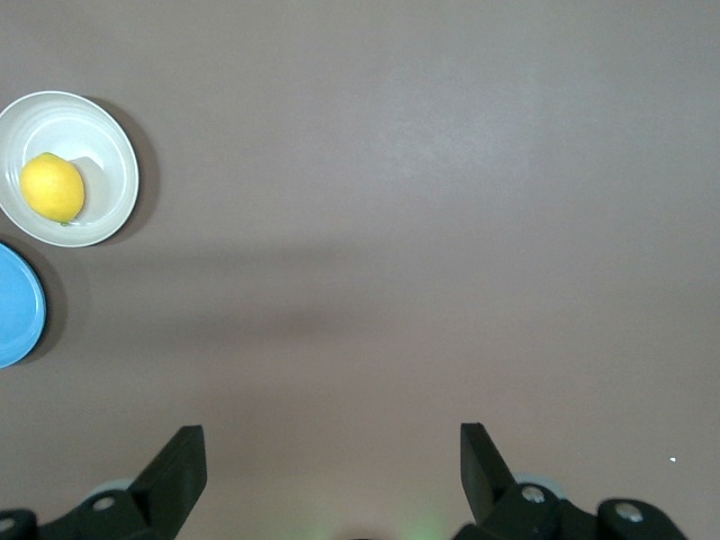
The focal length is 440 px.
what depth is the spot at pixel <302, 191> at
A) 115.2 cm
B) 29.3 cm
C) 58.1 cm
C

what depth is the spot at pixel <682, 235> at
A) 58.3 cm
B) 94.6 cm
A

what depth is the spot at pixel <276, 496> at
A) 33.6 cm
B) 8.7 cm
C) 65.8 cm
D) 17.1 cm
C

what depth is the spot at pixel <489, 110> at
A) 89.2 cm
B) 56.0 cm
B

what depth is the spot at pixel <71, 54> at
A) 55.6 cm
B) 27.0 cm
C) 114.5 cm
A

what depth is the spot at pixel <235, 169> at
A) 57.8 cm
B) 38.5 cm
A

